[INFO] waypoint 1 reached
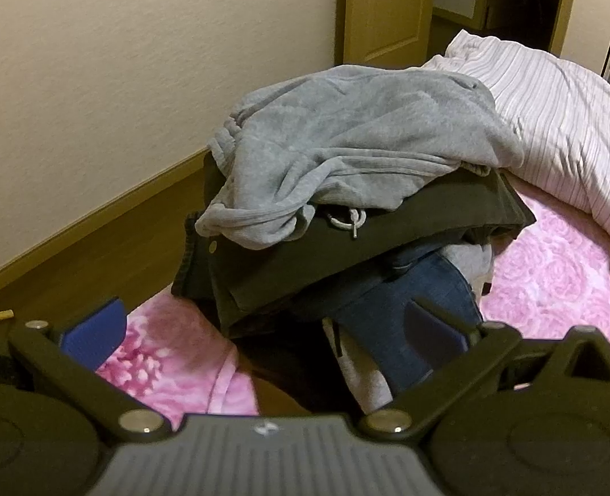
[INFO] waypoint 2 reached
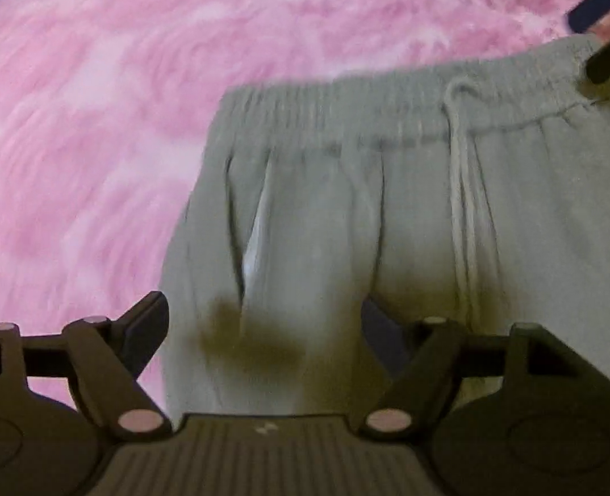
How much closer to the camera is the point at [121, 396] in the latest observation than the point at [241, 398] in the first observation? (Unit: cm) 44.4 centimeters.
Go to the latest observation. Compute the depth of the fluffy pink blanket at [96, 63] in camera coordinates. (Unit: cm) 25.1 centimeters.
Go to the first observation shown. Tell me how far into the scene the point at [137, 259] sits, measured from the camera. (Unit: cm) 136.0 centimeters.
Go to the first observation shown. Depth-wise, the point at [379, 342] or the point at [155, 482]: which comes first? The point at [155, 482].
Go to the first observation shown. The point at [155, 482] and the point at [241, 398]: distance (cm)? 49.1 centimeters.
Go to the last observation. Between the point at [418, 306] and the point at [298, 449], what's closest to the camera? The point at [298, 449].
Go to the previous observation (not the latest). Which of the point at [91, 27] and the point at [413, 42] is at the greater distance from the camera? The point at [413, 42].
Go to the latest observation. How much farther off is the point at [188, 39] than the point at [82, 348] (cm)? 18.0 centimeters.
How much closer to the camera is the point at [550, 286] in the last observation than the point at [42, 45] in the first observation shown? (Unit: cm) 69.9 centimeters.
